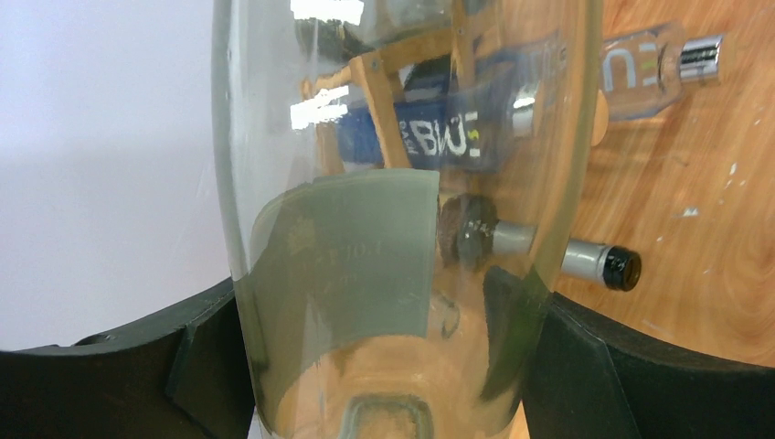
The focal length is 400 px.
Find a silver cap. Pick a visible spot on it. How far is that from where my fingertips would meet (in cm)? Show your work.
Where the fingertips would meet: at (392, 272), depth ≈ 14.9 cm
Silver cap: at (701, 54), depth ≈ 25.5 cm
Ahead = object depth − fingertip depth = 25.5 − 14.9 = 10.6 cm
Right of the fingertips ≈ 20.1 cm
Down from the fingertips ≈ -12.9 cm
Straight-line distance = √(ahead² + right² + down²) = √(10.6² + 20.1² + (-12.9)²) = 26.1 cm
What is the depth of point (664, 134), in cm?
33.7
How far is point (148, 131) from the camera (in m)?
0.529
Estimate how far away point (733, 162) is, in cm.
29.3
